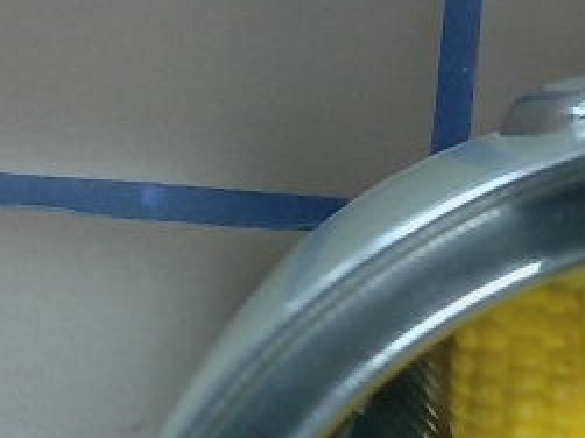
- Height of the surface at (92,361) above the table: 0.000 meters
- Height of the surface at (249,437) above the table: 0.133 meters
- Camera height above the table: 0.292 meters
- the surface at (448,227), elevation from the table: 0.132 meters
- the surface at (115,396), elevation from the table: 0.000 meters
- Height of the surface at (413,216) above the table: 0.130 meters
